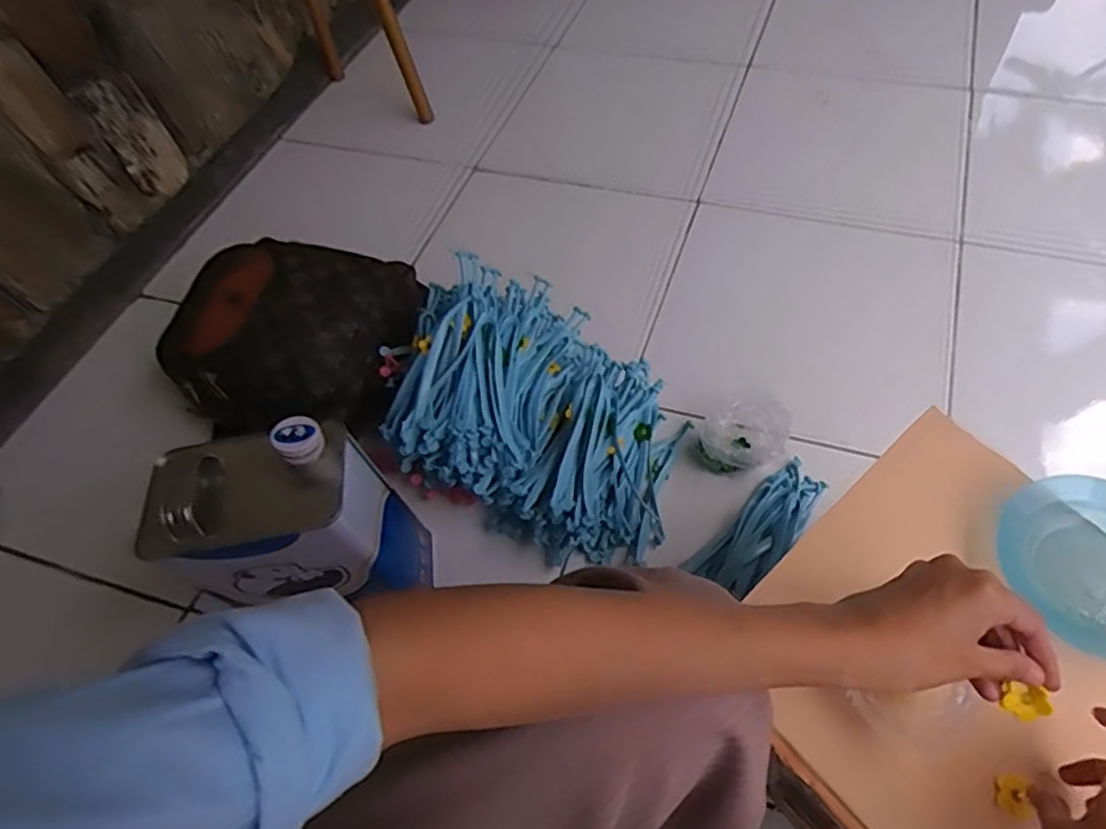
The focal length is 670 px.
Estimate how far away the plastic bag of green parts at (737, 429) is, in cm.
80.3
